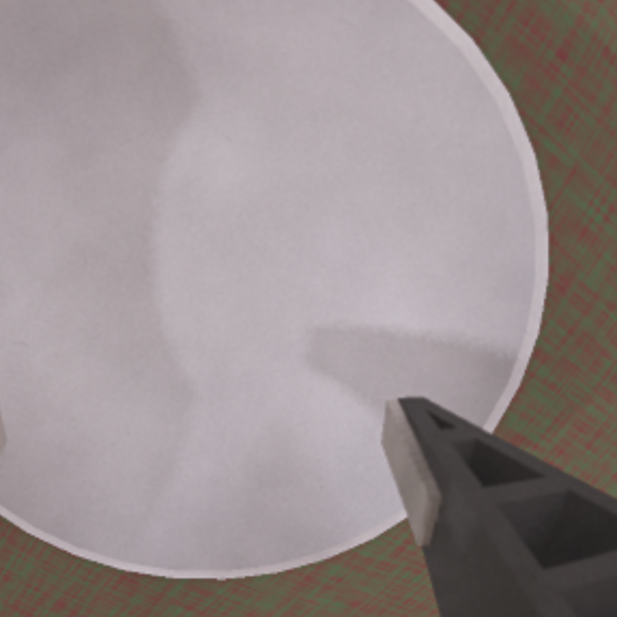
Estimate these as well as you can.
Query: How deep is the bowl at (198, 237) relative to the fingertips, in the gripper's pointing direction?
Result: 4.3 centimeters
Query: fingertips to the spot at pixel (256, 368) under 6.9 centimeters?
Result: Yes
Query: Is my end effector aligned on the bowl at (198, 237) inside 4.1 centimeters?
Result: Yes
